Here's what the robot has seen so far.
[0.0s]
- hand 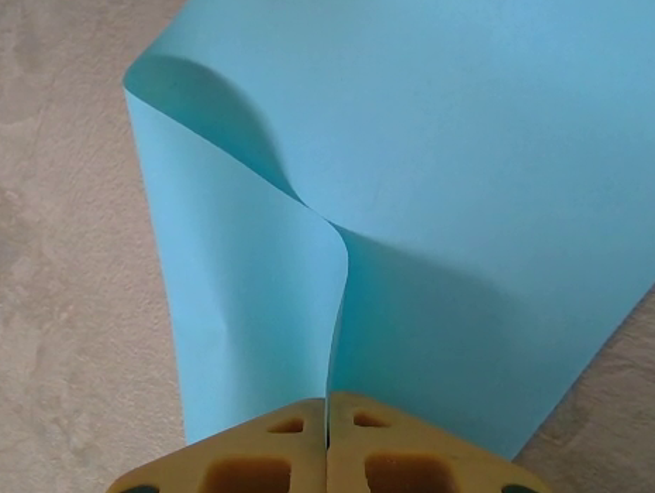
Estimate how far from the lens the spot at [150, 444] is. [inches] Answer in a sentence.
I'd estimate 4.7 inches.

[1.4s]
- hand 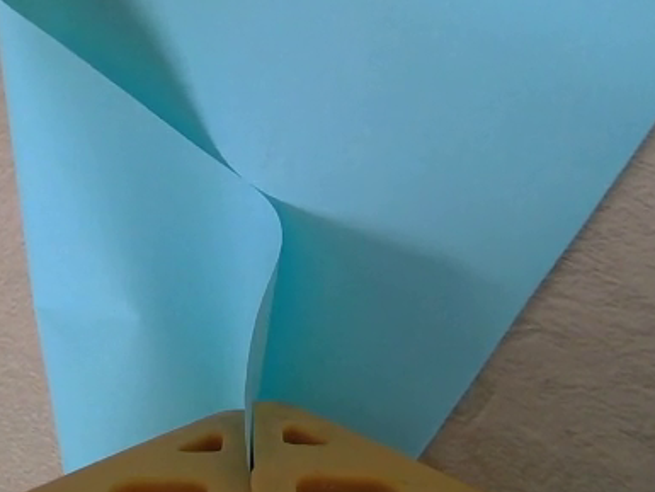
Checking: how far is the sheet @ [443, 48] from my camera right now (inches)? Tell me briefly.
Looks like 3.5 inches.

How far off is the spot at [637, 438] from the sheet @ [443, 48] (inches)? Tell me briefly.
Roughly 2.1 inches.

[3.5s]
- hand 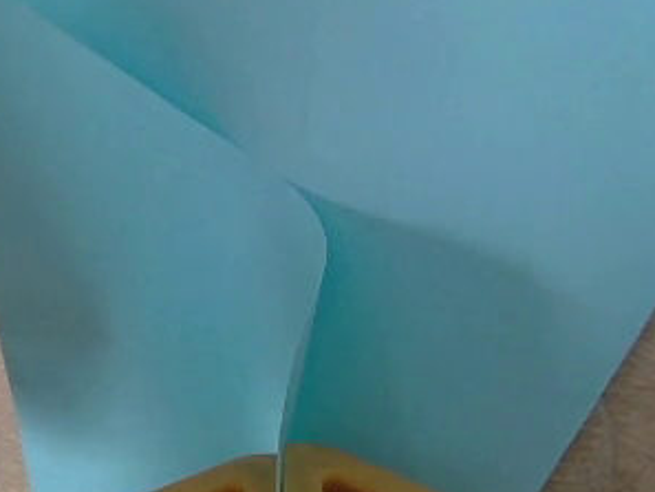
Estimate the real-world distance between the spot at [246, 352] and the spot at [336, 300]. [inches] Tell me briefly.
About 0.5 inches.

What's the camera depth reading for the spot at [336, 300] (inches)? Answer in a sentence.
The depth is 3.7 inches.

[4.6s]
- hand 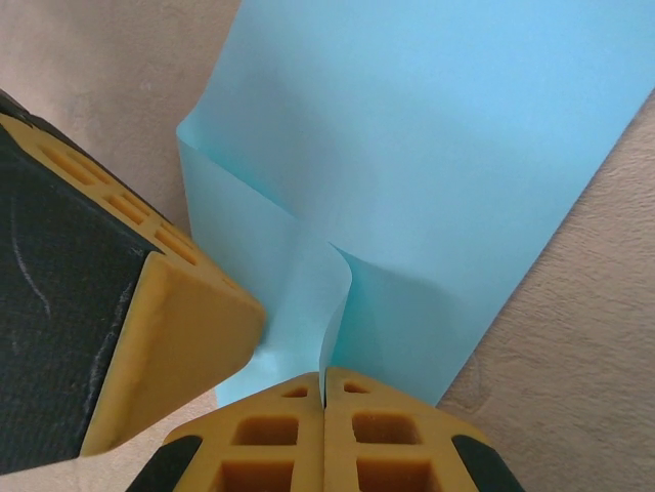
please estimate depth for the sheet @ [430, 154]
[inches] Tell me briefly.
About 3.4 inches.

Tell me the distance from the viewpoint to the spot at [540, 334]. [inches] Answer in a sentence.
That's 3.0 inches.

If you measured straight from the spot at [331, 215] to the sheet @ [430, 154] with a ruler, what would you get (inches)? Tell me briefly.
About 1.0 inches, straight-line.

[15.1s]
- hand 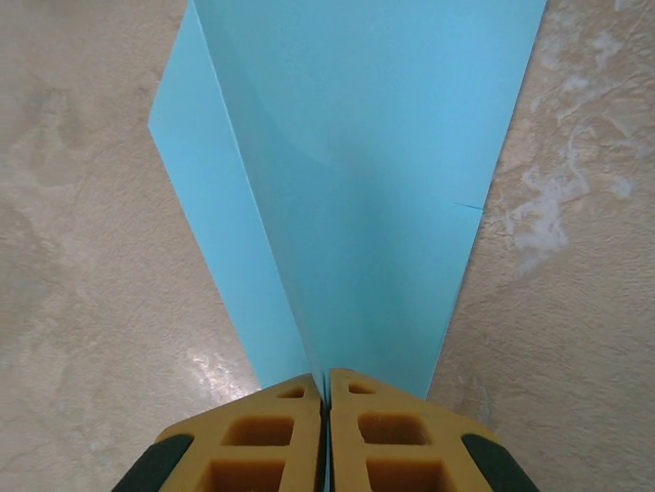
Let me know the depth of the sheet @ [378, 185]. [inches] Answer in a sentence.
The camera is 4.0 inches from the sheet @ [378, 185].

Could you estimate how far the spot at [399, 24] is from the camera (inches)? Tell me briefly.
4.0 inches from the camera.

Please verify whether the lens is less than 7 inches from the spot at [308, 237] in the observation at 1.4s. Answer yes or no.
yes

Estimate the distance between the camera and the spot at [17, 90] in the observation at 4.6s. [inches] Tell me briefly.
Roughly 6.7 inches from the viewpoint.

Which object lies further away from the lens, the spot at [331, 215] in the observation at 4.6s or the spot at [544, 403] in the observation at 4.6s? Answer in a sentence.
The spot at [331, 215] in the observation at 4.6s is deeper.

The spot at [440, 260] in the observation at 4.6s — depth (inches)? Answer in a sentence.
The depth is 3.3 inches.

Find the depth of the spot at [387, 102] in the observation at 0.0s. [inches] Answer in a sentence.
That's 3.6 inches.

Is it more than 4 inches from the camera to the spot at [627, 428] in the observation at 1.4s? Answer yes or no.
no

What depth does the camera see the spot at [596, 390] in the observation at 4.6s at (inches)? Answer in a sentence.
It's about 2.8 inches away.

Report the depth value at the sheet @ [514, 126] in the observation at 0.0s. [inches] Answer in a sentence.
It's about 3.3 inches away.

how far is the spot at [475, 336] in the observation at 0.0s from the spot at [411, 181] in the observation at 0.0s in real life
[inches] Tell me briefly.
About 1.0 inches.

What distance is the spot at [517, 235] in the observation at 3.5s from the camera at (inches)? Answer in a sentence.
It's 3.4 inches away.

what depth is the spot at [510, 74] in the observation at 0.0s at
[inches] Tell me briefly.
Looks like 3.3 inches.

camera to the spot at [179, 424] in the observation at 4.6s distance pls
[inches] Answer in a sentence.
It's roughly 4.7 inches from the lens.

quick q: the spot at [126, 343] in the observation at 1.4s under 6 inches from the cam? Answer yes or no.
yes

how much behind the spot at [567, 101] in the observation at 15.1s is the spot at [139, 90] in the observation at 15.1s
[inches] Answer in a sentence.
The spot at [139, 90] in the observation at 15.1s is farther by 1.3 inches.

